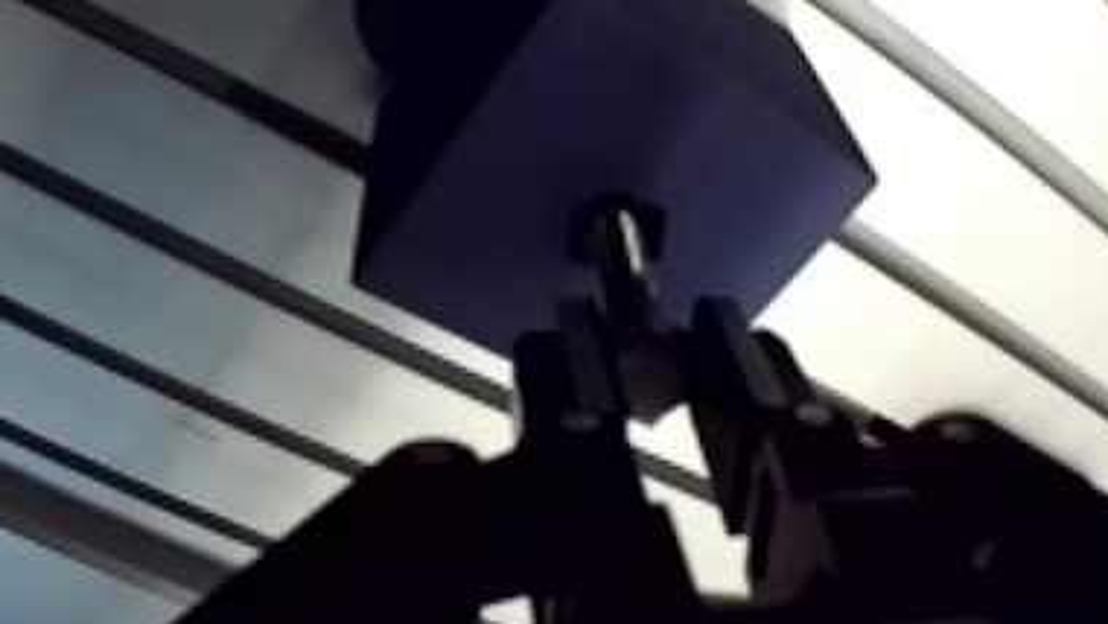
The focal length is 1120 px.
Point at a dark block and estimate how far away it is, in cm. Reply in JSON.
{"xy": [602, 80], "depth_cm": 19.3}
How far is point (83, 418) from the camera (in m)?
0.338
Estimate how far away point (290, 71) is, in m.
0.270
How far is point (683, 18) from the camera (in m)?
0.207
